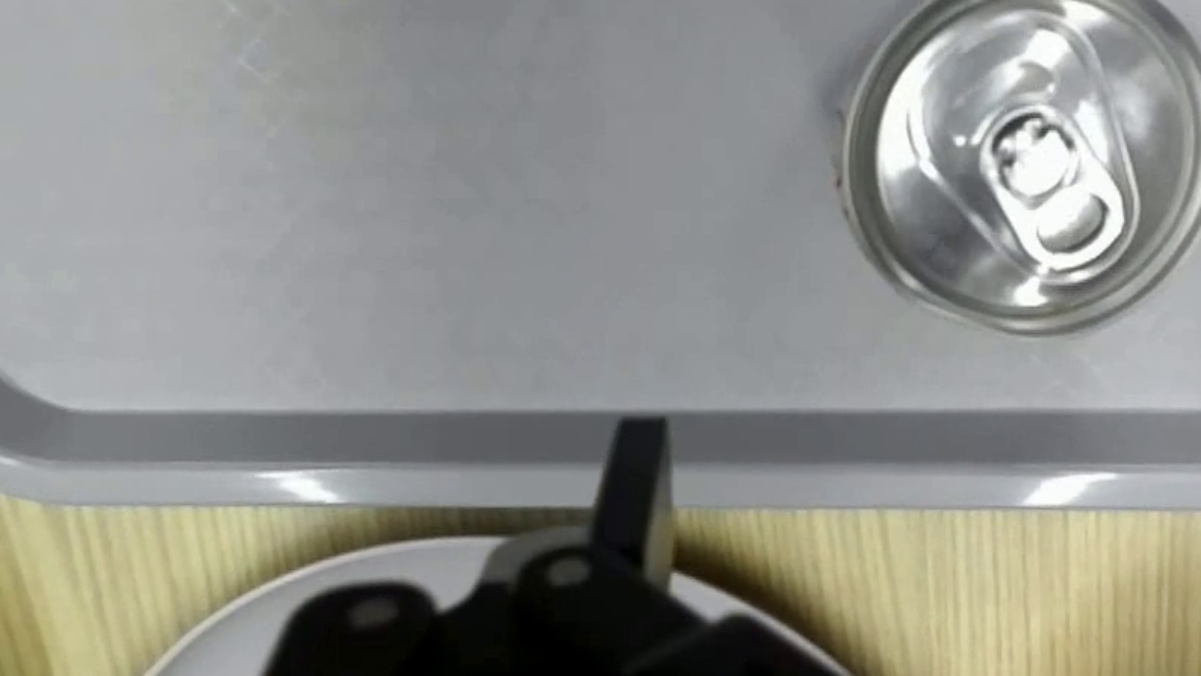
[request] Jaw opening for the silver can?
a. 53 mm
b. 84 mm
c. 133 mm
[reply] a. 53 mm
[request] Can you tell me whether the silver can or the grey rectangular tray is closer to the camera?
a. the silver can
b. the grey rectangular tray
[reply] a. the silver can
